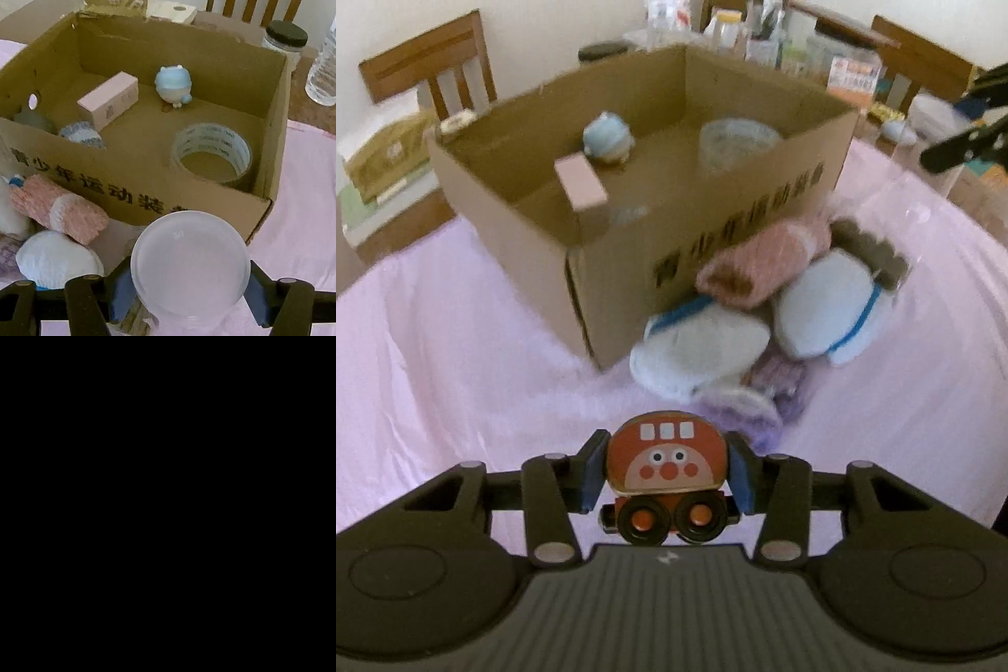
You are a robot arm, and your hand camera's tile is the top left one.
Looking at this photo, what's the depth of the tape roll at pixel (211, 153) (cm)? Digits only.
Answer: 36.0
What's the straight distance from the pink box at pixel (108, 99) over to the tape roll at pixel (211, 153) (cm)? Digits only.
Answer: 13.8
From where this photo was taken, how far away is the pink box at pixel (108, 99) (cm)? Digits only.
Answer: 34.5
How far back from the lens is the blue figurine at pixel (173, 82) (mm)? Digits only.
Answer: 365
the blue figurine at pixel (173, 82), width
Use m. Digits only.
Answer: 0.046
